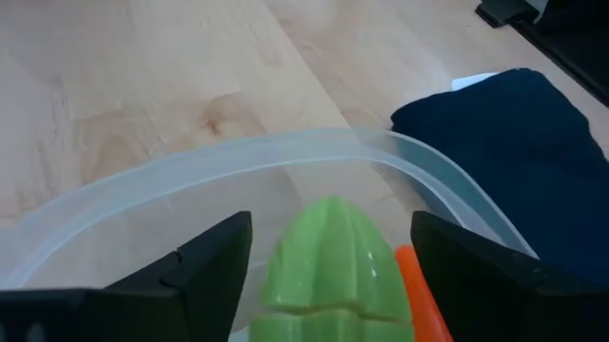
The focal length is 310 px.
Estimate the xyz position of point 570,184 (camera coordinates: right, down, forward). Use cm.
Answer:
(14.3, 0.6, 16.5)

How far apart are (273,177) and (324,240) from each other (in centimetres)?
6.2

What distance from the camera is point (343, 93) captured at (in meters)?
0.196

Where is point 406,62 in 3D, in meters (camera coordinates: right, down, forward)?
(0.071, -0.079, 0.217)

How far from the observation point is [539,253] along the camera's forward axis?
0.143 m

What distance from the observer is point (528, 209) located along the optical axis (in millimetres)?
155

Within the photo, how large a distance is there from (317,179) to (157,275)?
0.104 metres

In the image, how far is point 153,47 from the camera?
0.650 ft

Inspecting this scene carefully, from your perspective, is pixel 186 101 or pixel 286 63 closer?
pixel 186 101

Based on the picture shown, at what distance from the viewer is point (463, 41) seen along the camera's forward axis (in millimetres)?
236

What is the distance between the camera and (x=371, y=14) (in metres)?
0.241

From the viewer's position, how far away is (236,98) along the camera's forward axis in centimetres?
18.5

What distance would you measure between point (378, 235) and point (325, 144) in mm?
72

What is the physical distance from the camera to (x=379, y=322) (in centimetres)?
9.2

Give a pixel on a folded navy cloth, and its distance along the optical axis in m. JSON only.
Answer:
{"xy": [515, 142], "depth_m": 0.173}

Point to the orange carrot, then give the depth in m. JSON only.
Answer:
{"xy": [418, 284], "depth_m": 0.108}

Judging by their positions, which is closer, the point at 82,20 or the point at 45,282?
the point at 45,282

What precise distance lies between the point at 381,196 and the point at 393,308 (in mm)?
71

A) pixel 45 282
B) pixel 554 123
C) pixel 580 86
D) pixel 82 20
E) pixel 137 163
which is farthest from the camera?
pixel 580 86
